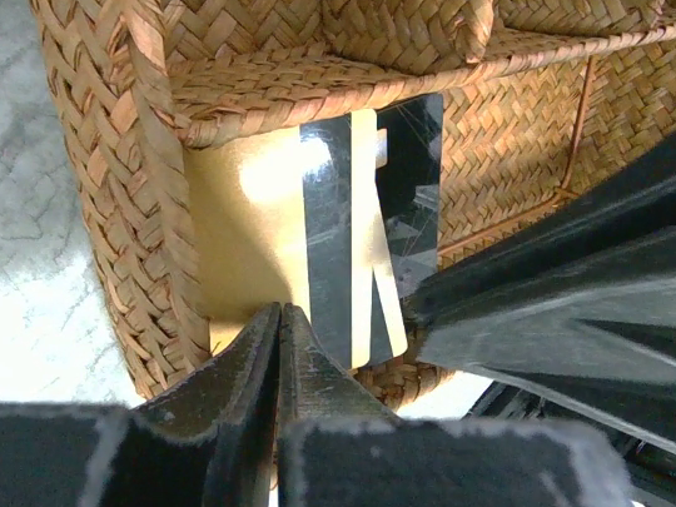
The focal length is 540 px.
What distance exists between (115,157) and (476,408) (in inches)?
12.39

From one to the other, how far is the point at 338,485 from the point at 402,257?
0.141 m

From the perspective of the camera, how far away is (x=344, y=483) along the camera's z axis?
0.031 m

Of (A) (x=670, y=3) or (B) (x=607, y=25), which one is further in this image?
(A) (x=670, y=3)

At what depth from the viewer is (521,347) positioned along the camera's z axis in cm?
13.5

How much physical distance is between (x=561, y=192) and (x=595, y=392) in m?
0.183

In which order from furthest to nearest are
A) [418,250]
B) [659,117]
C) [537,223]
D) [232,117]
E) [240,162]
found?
[659,117], [418,250], [537,223], [240,162], [232,117]

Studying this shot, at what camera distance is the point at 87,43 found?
0.303 ft

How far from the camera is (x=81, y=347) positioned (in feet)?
0.527

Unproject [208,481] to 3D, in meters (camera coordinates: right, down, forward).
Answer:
(-0.012, 0.021, 0.050)

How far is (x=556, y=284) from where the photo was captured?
12.7 cm

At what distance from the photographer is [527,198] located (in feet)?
0.945

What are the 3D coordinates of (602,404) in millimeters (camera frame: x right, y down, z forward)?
(67, 38, 141)

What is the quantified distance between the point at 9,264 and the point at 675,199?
0.167 metres

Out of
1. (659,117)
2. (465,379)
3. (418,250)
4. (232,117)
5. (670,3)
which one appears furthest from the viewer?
(465,379)

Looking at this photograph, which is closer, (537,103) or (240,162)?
(240,162)

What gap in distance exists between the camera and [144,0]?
0.260 feet

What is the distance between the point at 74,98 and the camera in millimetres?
105

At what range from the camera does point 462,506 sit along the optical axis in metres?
0.031

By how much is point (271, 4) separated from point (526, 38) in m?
0.085

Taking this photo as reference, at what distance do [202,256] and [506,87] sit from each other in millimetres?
173

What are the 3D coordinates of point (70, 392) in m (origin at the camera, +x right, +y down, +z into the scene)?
(-0.084, 0.044, 0.164)

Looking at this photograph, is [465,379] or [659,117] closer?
[659,117]
